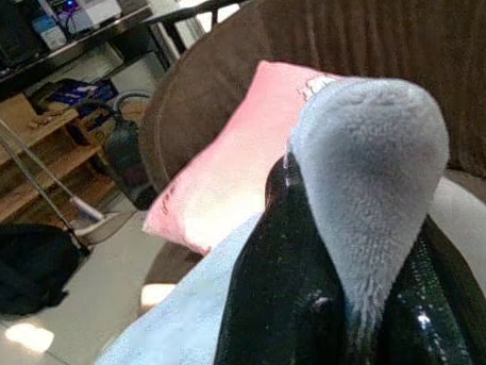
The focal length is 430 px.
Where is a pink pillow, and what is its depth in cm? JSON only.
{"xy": [215, 194], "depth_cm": 61.5}
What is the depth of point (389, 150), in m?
0.060
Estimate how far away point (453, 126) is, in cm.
66.6
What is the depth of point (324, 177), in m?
0.063
